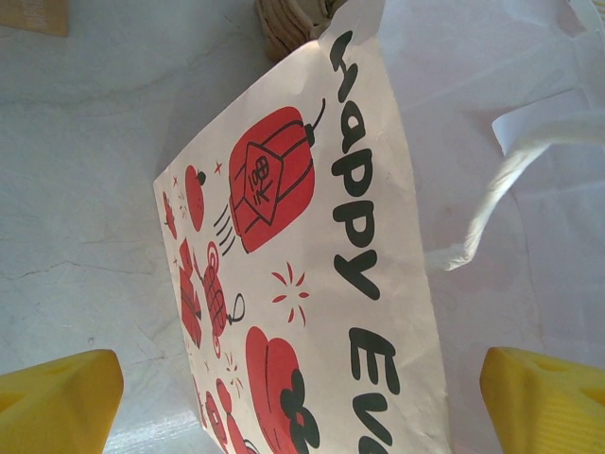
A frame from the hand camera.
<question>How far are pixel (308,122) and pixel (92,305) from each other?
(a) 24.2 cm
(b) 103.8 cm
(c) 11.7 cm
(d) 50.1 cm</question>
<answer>(a) 24.2 cm</answer>
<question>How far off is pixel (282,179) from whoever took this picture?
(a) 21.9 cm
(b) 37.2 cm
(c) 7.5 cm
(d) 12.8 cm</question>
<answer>(d) 12.8 cm</answer>
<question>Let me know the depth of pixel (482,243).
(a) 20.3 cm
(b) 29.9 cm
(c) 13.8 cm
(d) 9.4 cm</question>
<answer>(a) 20.3 cm</answer>
